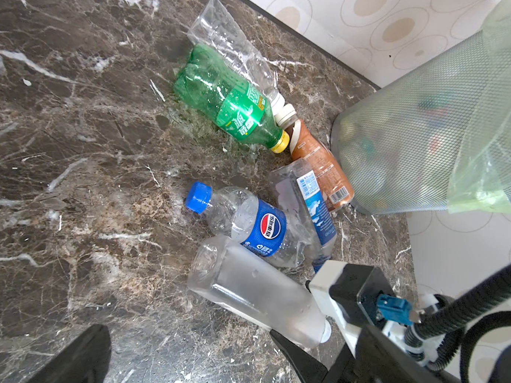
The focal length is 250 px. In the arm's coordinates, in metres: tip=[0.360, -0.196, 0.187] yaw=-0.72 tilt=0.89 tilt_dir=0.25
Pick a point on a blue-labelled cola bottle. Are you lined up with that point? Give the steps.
Blue-labelled cola bottle: at (249, 222)
Spot straight below the gripper: (121, 294)
Offset right in the picture ≈ 0.113 m
Offset up in the picture ≈ 0.064 m
Picture right, in the arm's axes = (cos(yaw), sin(yaw)) = (cos(-0.72), sin(-0.72)) = (0.752, -0.659)
Picture up, in the arm's axes = (-sin(yaw), cos(yaw)) = (0.659, 0.752)
Move = offset right × picture right + offset up × picture up = 0.113 × (0.752, -0.659) + 0.064 × (0.659, 0.752) = (0.127, -0.026) m
Target = tip + move = (0.360, -0.196) + (0.127, -0.026) = (0.487, -0.222) m
Length of the move = √(0.127² + (-0.026)²) = 0.130 m
Lined up (within 0.02 m)? 0.130 ≥ 0.02, so no
